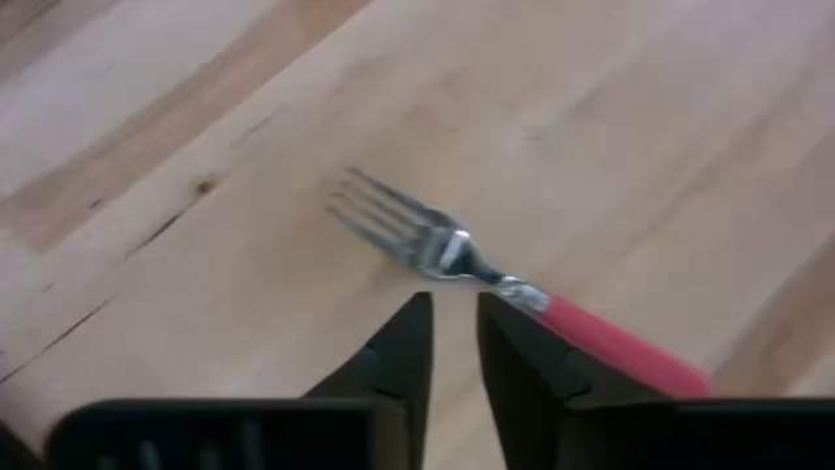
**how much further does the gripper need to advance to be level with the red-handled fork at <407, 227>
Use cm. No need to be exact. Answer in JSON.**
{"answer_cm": 7}

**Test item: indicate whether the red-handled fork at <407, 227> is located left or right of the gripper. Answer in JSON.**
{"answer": "left"}

